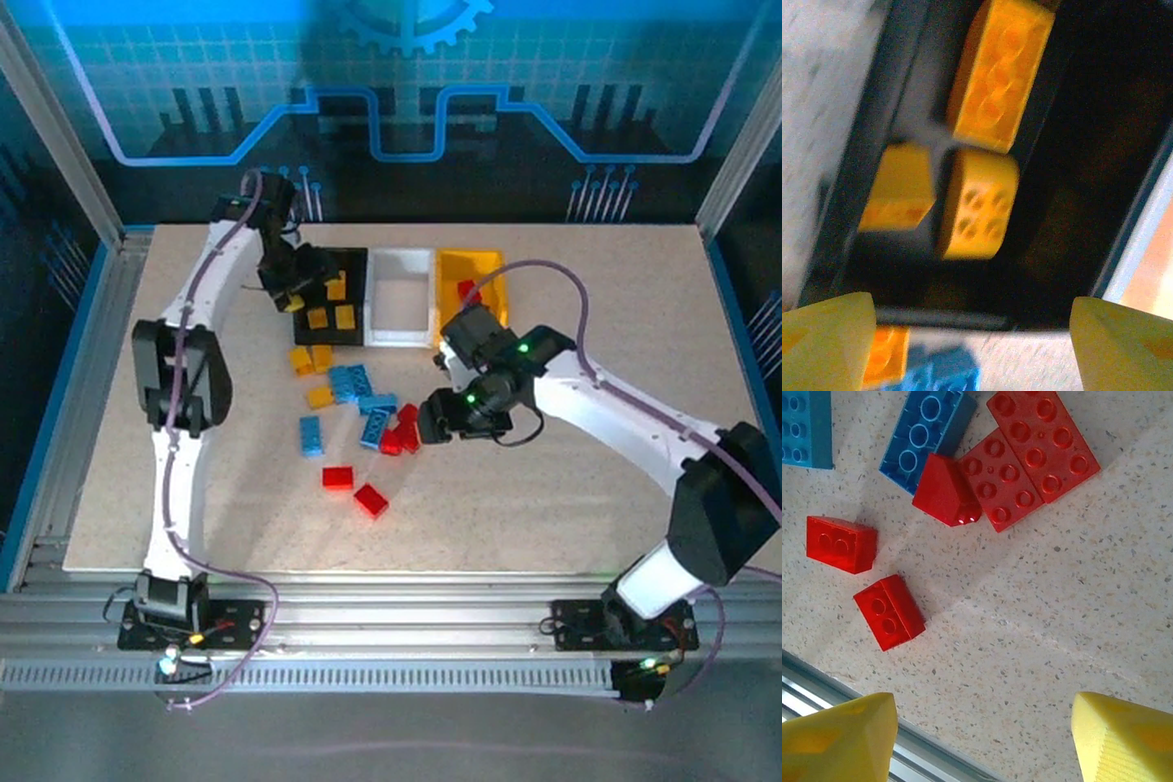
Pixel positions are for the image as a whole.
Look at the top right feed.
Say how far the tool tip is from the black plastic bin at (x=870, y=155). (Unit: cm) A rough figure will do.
5cm
